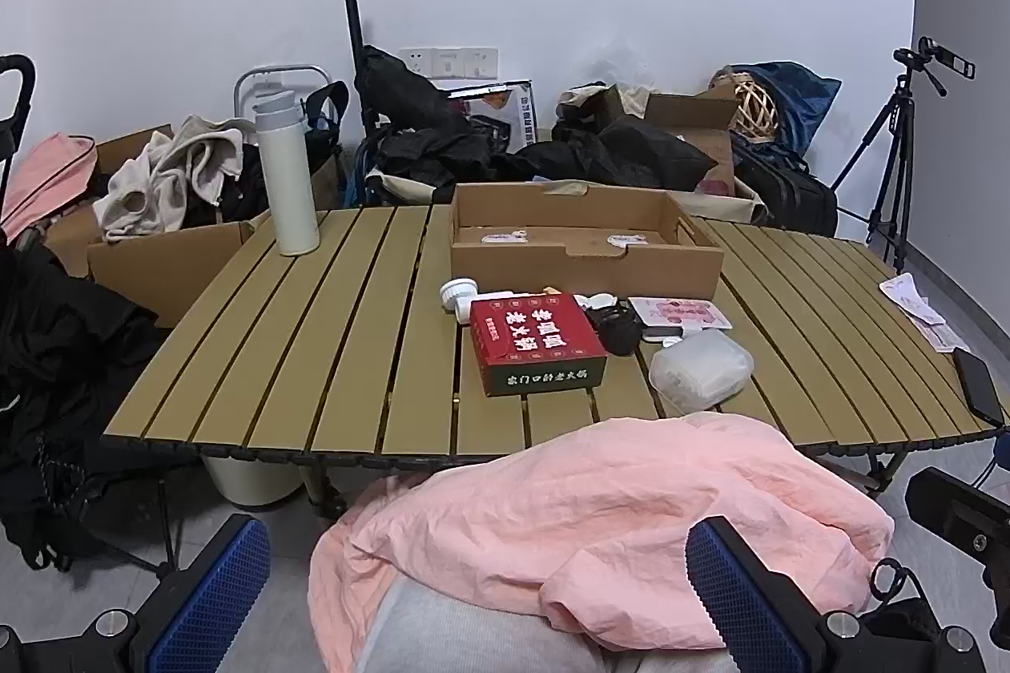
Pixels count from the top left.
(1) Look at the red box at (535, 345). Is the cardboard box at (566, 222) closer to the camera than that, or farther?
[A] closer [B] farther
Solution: [B]
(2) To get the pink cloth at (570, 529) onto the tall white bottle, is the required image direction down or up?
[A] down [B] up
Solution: [B]
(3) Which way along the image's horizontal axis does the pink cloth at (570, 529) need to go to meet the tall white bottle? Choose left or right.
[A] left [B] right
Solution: [A]
